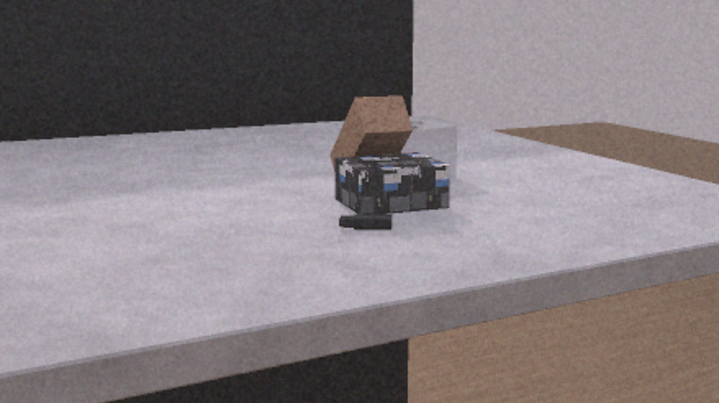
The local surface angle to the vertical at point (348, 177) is 0°.
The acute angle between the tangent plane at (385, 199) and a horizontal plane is 90°.
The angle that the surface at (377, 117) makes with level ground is 48°.
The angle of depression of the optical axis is 13°.
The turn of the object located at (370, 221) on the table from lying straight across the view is 4°.
